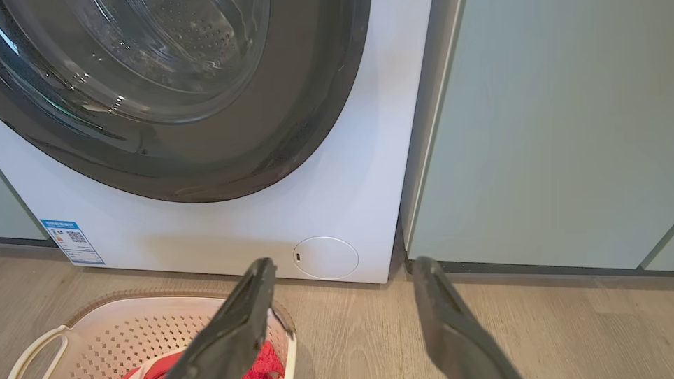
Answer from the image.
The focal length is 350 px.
quick q: the surface at (473,282) under 28 cm from the cam? Reply YES or NO.
NO
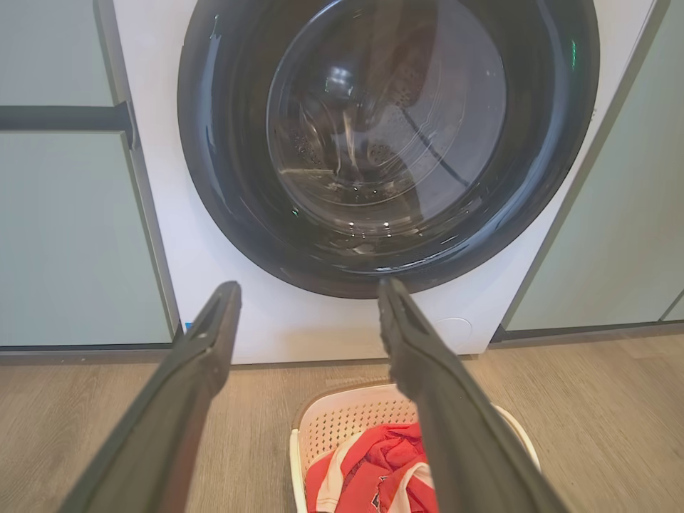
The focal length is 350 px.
quick q: the surface at (343,244) under 23 cm from the cam? Reply YES or NO.
NO
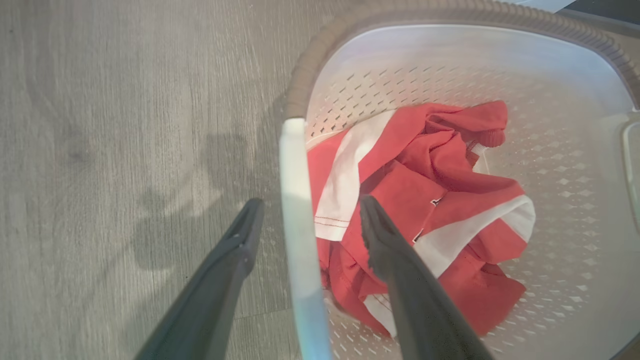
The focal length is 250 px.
quick q: the surface at (336,144) under 10 cm from the cam? Reply YES or NO.
NO
